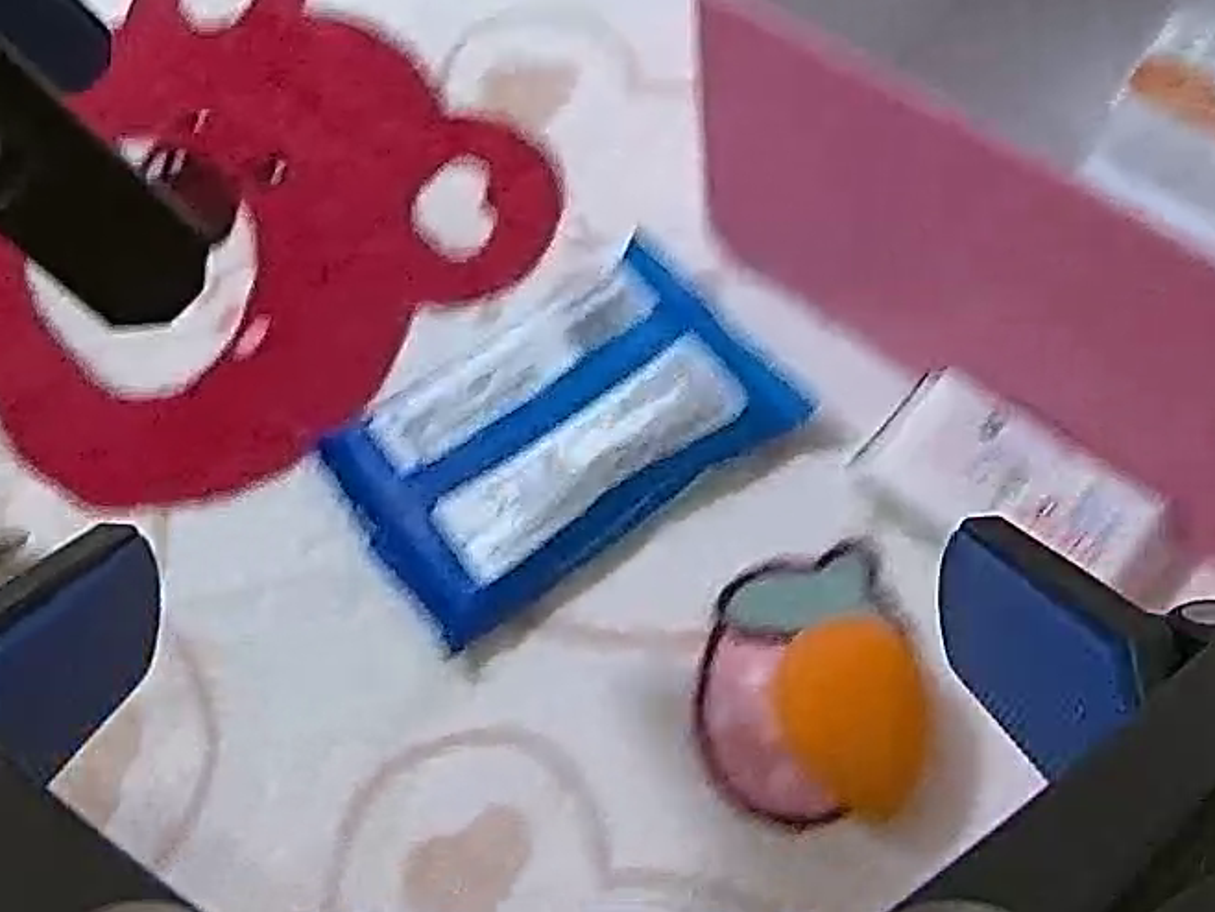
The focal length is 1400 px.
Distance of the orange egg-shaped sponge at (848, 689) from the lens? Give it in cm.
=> 30.2 centimetres
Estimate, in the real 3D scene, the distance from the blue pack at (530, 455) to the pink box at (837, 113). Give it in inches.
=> 4.8 inches
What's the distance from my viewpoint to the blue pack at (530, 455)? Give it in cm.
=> 37.1 centimetres
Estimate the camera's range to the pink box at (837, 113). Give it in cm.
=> 33.6 centimetres
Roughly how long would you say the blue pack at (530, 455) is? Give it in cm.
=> 11.4 centimetres
